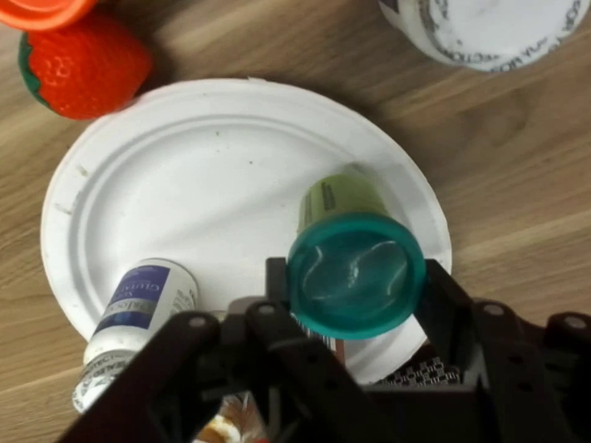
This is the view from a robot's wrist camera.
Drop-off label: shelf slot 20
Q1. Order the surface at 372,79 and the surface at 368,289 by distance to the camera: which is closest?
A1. The surface at 368,289.

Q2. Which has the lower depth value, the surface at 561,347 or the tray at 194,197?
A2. The surface at 561,347.

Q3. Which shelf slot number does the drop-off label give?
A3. The drop-off label gives shelf slot 20.

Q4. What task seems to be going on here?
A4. Picking up or placing a container

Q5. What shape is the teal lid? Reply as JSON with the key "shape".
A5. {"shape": "round"}

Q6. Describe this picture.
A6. A black gripper holds a container with a teal lid above a table with a wood-grain surface, with several other items around.

